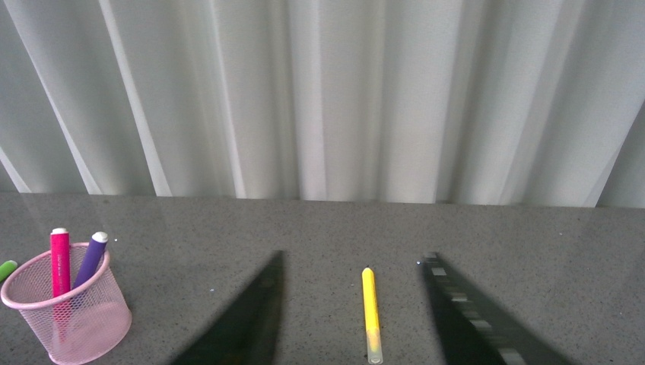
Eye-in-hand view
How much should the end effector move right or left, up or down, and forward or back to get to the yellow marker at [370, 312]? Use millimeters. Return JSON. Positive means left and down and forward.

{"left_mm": -44, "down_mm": 249, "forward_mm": 189}

